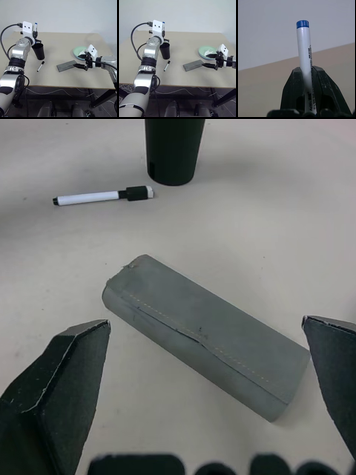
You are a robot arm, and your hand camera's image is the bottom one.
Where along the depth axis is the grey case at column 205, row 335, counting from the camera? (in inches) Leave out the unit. 9
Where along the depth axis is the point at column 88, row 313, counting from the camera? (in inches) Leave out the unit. 9
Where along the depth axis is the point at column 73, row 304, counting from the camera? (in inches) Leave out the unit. 9
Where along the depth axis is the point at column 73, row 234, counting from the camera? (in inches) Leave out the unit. 11
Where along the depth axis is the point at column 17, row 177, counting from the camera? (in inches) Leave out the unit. 13
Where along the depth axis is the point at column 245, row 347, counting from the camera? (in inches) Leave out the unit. 8
